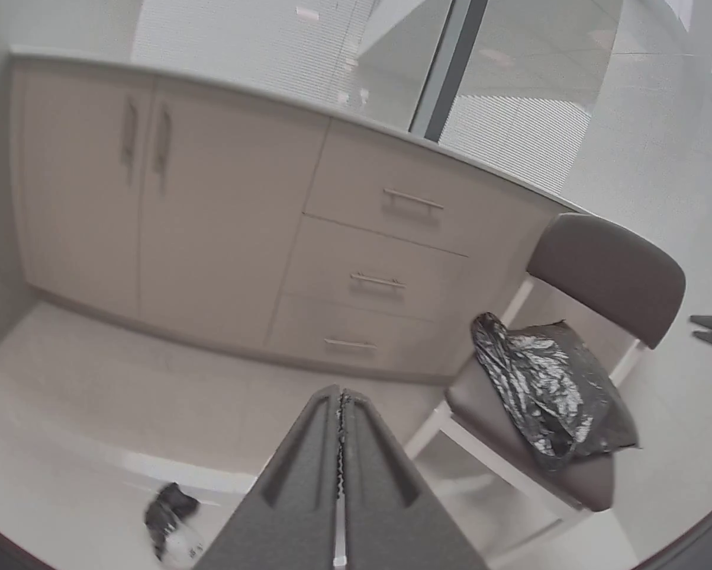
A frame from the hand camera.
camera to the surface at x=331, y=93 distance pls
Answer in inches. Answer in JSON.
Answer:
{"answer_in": 38.8}
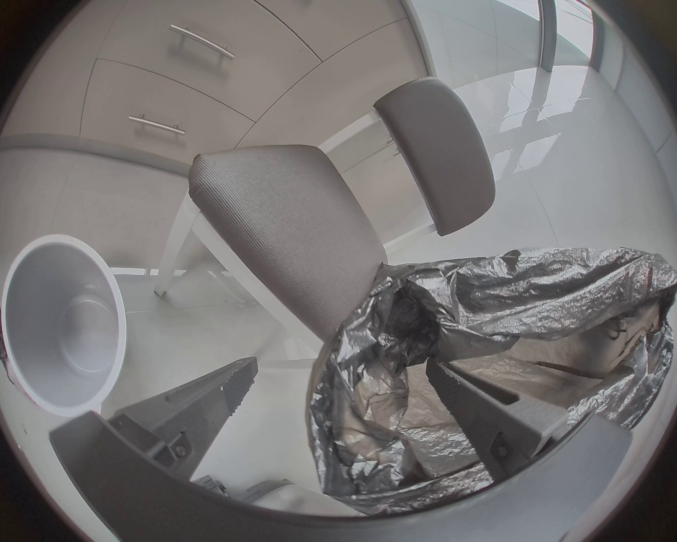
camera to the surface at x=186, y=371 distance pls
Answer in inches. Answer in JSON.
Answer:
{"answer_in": 13.6}
